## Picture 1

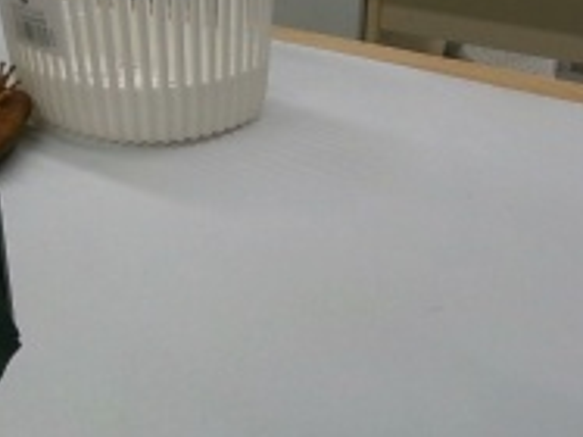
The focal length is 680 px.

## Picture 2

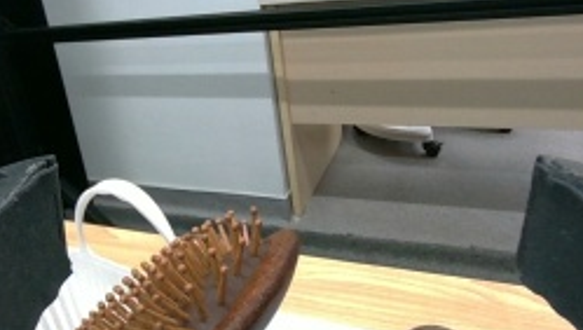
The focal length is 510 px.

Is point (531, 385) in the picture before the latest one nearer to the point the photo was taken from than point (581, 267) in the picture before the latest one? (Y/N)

Y

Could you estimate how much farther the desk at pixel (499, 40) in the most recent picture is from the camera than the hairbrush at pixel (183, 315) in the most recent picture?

41.6 in

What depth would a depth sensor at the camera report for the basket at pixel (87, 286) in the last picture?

12.0 in

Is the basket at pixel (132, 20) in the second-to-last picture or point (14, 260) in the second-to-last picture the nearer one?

point (14, 260) in the second-to-last picture

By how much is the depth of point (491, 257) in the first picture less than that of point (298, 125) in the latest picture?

51.9 in

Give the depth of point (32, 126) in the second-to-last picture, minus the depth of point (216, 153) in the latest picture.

-49.5 in

